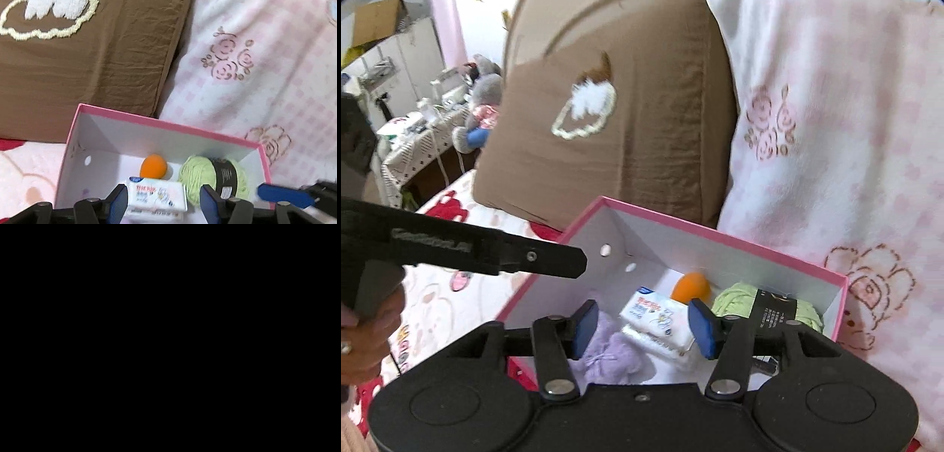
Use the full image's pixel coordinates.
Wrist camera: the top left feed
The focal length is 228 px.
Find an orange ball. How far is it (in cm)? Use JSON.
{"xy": [153, 165], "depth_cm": 34.3}
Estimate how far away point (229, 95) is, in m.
0.309
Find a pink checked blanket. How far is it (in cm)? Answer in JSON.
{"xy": [280, 70], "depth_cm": 28.6}
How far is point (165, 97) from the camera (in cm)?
36.5
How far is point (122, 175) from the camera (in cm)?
35.5
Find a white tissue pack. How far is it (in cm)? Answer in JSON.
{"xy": [156, 198], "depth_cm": 29.5}
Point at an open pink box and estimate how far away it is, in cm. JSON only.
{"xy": [165, 124], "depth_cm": 30.1}
